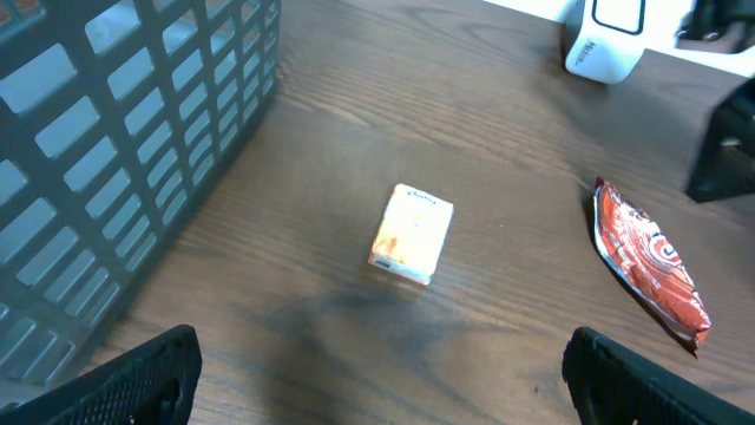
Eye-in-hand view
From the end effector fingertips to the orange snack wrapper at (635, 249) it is 33.5 centimeters.
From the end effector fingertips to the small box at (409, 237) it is 21.4 centimeters.
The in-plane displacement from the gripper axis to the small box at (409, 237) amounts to 2.3 centimeters right and 8.1 centimeters down.
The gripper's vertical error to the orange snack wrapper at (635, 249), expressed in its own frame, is 10.7 centimeters down.
